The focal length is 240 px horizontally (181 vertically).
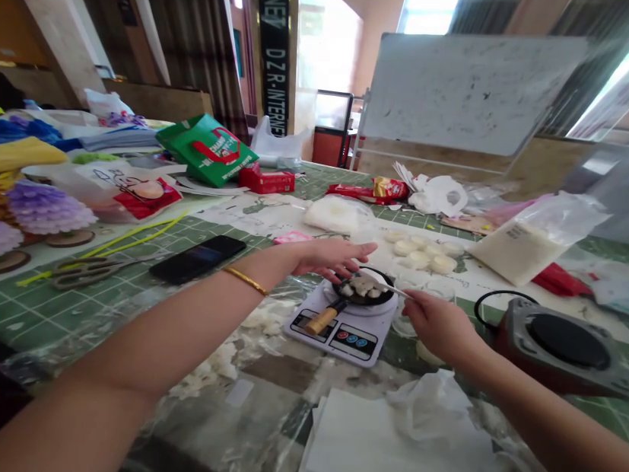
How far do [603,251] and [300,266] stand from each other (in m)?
1.018

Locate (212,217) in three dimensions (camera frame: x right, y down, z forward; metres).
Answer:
(-0.267, -0.063, 0.661)

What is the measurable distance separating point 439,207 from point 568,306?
49.1 centimetres

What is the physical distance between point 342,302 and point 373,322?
0.070 metres

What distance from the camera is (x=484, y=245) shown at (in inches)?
20.86

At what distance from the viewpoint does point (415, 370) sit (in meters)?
0.309

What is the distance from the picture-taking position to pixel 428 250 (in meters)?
0.544

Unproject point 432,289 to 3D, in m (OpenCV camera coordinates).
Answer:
(0.230, 0.138, 0.441)

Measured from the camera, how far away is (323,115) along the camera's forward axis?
2871 mm

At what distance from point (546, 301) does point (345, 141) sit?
3.057 meters

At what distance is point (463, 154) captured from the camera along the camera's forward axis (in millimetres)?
1956

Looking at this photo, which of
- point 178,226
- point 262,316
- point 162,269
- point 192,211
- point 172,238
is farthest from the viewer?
point 192,211

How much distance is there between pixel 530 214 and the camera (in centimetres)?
45.2

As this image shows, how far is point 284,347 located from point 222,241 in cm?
33.6

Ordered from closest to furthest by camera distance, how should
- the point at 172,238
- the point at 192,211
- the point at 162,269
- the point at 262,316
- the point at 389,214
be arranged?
the point at 262,316
the point at 162,269
the point at 172,238
the point at 192,211
the point at 389,214

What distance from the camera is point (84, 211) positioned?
49.6 centimetres

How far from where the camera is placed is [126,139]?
0.949m

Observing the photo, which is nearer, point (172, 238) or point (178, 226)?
point (172, 238)

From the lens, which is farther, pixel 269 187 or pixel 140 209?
pixel 269 187

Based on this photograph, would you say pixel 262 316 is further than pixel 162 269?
No

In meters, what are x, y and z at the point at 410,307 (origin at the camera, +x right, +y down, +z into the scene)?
(0.125, 0.123, 0.296)

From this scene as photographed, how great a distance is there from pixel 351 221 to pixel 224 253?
1.074 ft

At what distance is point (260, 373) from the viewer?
0.979 ft
